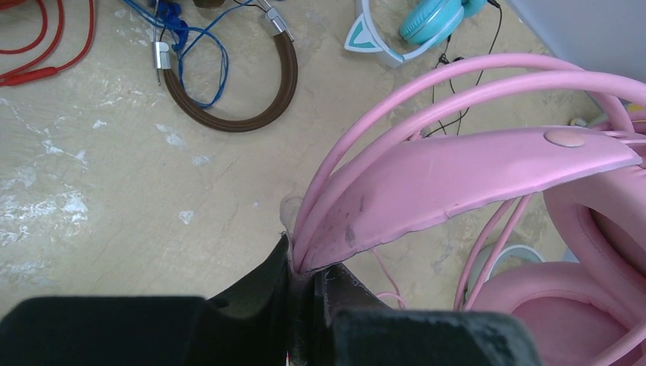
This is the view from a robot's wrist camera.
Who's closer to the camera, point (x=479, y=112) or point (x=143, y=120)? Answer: point (x=143, y=120)
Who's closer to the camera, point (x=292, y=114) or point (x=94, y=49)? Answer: point (x=94, y=49)
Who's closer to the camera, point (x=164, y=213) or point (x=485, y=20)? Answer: point (x=164, y=213)
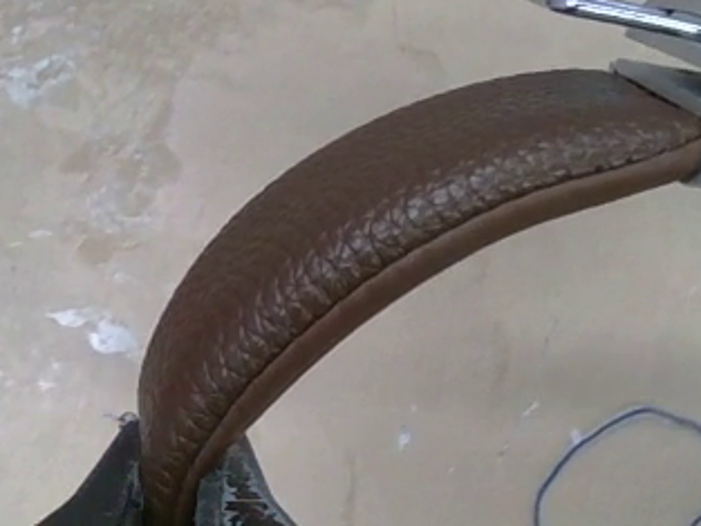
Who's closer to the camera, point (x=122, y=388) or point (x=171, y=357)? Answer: point (x=171, y=357)
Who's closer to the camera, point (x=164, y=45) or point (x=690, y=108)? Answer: point (x=690, y=108)
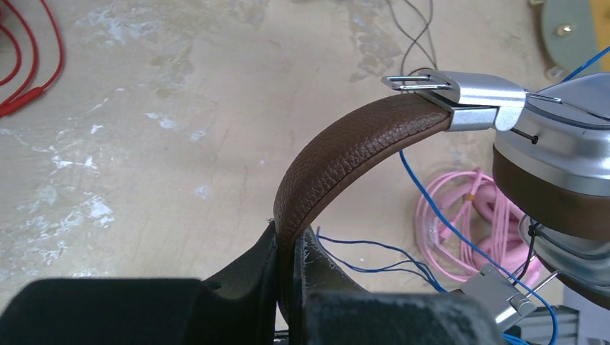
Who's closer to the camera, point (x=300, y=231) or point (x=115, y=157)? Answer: point (x=300, y=231)
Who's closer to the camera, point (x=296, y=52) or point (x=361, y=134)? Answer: point (x=361, y=134)
